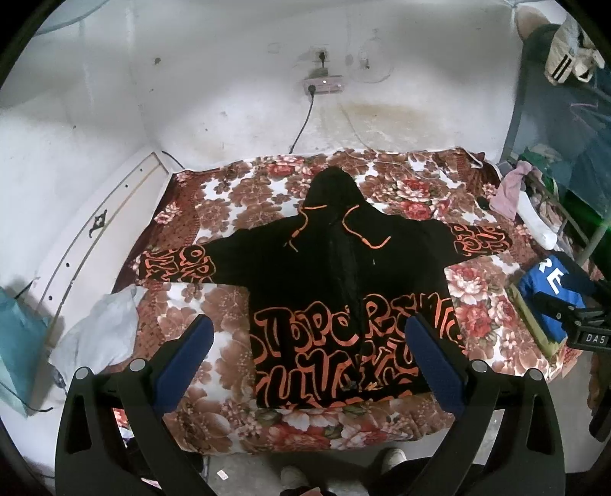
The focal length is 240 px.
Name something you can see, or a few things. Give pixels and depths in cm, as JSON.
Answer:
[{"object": "floral bedspread", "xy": [236, 198], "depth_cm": 102.2}, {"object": "black zip hoodie", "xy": [328, 275], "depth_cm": 71.3}]

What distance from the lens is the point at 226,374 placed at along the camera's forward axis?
1.682ft

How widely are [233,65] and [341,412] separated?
1.373m

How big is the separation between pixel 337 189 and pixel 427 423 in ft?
3.027

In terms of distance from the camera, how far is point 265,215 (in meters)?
0.944

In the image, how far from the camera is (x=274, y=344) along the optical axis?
551mm

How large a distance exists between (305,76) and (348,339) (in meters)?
1.102

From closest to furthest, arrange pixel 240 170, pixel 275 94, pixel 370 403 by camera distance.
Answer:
pixel 370 403 < pixel 275 94 < pixel 240 170

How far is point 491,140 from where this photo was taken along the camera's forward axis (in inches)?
40.36

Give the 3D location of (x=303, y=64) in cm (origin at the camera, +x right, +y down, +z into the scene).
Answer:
(-3.1, -87.3, 82.8)

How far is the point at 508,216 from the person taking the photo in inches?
35.20

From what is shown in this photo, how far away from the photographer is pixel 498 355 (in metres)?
0.481

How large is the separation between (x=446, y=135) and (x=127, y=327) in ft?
5.621

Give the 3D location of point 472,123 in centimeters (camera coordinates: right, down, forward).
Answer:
(94.8, -76.1, 97.5)

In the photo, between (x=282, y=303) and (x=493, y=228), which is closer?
(x=282, y=303)

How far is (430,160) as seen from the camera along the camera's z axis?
1111mm

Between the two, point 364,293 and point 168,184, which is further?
point 168,184

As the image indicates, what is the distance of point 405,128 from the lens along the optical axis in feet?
3.478
